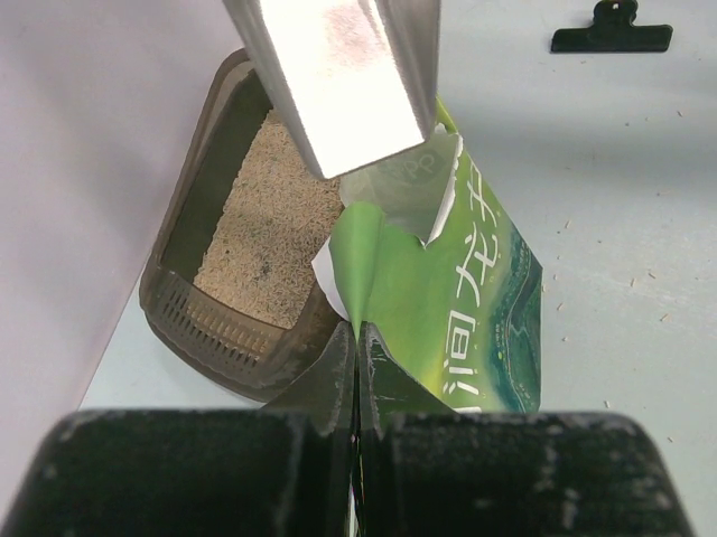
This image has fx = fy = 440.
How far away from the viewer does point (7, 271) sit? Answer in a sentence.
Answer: The scene depth at point (7, 271) is 48 cm.
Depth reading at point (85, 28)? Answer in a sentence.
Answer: Point (85, 28) is at a depth of 47 cm.
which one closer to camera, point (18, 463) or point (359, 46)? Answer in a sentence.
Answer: Of the two, point (18, 463) and point (359, 46), the one nearest the camera is point (359, 46).
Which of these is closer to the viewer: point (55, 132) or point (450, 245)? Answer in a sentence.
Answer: Weighing point (55, 132) against point (450, 245) for camera distance, the nearer is point (450, 245).
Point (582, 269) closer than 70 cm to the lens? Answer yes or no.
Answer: yes
